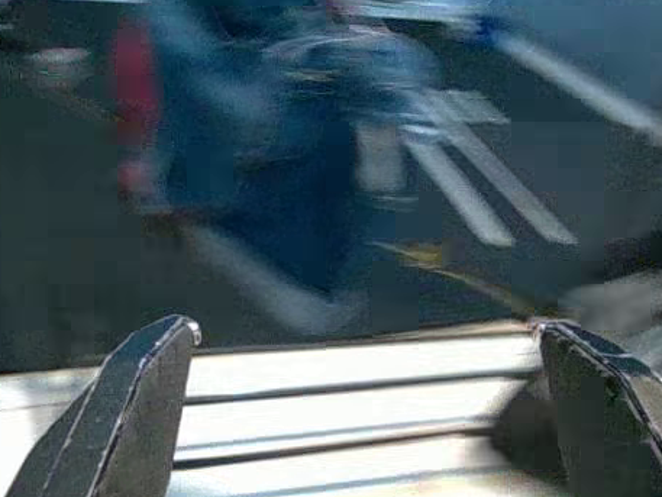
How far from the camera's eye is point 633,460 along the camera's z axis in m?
0.079

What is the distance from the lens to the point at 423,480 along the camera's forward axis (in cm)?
95.7

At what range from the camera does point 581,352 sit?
0.319 feet

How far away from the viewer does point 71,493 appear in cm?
6.8

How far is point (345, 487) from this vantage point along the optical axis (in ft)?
3.058

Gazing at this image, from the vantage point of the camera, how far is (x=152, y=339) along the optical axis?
10.0 cm

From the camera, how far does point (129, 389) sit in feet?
0.275

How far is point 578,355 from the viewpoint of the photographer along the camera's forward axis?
0.098 metres

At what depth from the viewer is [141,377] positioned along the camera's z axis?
8.7 centimetres
